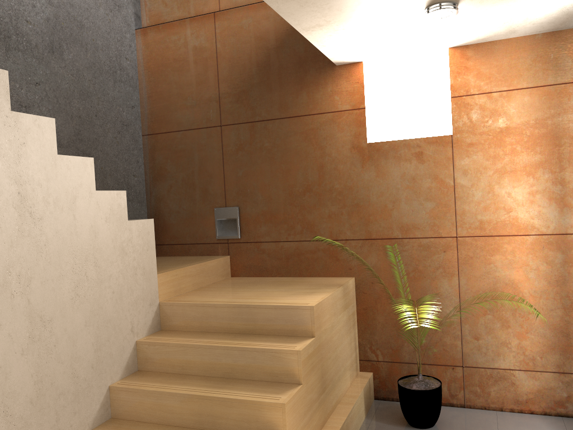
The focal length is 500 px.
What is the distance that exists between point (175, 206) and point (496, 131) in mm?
2610

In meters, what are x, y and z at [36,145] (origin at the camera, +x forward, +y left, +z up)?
(2.36, 1.19, 0.33)

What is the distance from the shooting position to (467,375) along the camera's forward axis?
349cm

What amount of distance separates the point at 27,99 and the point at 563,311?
380 cm

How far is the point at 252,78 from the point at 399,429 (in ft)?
9.16

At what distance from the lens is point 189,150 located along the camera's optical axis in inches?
166

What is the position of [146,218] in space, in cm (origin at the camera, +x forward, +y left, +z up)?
(440, 124, -3)

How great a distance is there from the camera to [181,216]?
428 cm

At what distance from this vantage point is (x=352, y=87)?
12.1ft

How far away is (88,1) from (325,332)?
3.07 m

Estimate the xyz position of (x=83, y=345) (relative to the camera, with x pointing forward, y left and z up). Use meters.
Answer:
(2.59, 1.06, -0.68)

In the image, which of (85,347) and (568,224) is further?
(568,224)

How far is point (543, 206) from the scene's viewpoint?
3272mm

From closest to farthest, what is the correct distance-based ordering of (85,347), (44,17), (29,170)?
1. (29,170)
2. (85,347)
3. (44,17)

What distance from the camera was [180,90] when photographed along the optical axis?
4229 mm

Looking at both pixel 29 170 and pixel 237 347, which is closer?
pixel 29 170

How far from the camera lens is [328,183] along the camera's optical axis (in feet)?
12.4

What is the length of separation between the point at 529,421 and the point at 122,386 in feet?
8.46

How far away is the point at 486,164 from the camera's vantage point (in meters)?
3.38

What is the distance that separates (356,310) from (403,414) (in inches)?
31.5

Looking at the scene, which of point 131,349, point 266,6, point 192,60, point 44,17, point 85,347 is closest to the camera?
point 85,347

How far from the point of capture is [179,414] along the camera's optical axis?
2.59 m

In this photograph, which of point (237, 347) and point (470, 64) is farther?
point (470, 64)
